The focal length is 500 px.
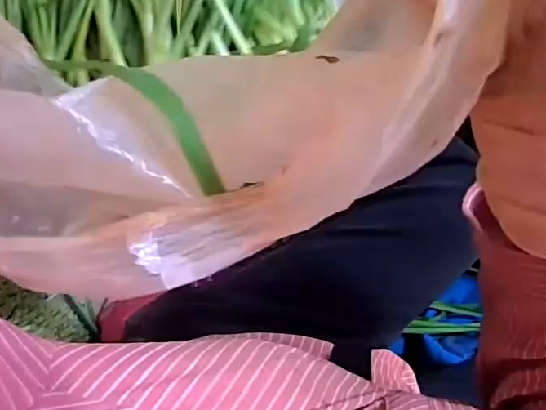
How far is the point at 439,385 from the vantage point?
1.433 feet

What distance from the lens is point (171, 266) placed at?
0.605ft

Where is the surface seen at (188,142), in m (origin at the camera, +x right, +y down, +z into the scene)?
(-0.030, -0.022, 0.175)

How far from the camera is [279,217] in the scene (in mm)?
182

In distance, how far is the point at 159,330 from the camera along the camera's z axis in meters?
0.41

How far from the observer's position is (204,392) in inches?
8.57

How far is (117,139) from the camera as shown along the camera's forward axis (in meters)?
0.17

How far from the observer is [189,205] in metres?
0.18

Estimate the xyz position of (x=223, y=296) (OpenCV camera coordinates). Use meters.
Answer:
(-0.038, 0.074, 0.396)

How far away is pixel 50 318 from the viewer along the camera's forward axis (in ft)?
2.25

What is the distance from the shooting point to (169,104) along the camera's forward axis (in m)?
0.17
